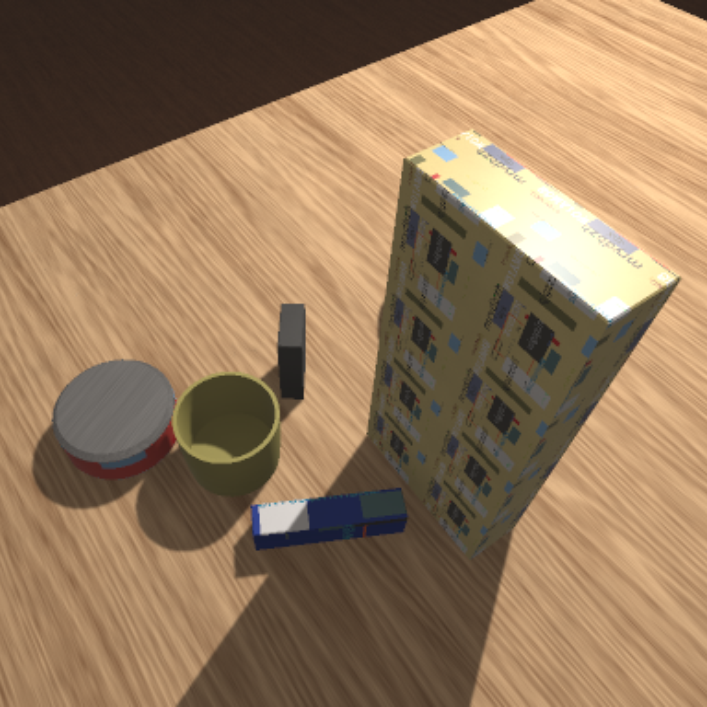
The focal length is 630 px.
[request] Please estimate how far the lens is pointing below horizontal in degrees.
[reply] 53
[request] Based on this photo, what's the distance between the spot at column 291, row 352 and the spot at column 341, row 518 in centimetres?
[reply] 12
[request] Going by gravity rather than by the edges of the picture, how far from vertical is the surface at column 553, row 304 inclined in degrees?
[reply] 0
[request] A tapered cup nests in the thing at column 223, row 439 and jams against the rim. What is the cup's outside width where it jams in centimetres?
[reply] 6
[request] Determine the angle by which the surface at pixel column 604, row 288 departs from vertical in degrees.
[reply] 90
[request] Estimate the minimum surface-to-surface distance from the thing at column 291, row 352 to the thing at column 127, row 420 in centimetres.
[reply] 8
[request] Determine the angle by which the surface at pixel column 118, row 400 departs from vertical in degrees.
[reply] 90
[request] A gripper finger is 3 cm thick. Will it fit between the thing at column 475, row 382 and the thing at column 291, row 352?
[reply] yes
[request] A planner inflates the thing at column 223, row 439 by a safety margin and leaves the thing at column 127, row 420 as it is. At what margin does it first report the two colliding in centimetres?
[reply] 1
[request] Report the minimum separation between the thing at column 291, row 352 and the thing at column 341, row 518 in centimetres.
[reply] 9
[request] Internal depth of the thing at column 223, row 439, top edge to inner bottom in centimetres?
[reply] 5
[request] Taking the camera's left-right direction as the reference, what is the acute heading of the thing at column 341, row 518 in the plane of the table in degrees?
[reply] 9
